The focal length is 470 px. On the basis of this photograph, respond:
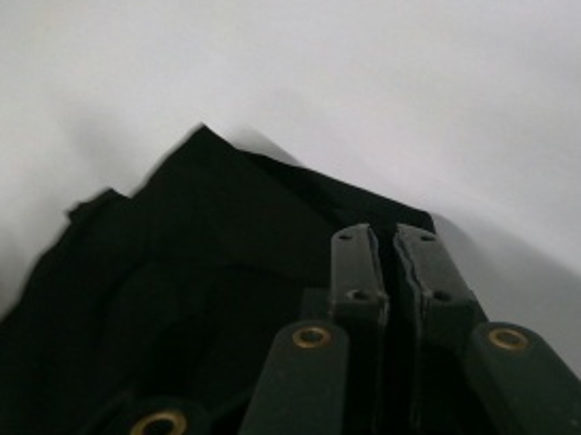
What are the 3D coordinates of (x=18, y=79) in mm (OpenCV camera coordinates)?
(-196, -99, 357)

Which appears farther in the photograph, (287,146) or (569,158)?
(287,146)

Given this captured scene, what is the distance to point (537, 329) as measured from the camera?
0.106 metres

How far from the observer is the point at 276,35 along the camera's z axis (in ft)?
0.686

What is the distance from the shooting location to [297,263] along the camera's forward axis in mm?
146

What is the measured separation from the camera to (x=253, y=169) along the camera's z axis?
0.564ft

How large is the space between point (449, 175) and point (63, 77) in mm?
276

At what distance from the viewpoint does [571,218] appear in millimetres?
111

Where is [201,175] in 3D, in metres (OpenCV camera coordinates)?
(-0.034, -0.016, 0.184)

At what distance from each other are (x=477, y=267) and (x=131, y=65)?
0.226 m

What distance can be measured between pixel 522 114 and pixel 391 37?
0.062m

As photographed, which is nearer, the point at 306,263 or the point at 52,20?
the point at 306,263

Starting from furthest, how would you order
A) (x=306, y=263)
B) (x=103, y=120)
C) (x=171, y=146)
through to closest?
(x=103, y=120) → (x=171, y=146) → (x=306, y=263)

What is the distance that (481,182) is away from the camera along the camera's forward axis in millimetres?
128

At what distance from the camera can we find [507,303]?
0.112 m

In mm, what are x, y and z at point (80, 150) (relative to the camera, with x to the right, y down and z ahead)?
(-112, -36, 262)

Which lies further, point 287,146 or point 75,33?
point 75,33

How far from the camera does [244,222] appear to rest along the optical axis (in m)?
0.167

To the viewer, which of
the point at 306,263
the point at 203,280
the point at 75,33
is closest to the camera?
the point at 306,263

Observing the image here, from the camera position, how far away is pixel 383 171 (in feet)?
0.487

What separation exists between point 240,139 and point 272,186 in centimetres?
3.9

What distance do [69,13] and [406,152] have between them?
1.044ft

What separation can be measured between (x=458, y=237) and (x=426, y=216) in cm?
1.2
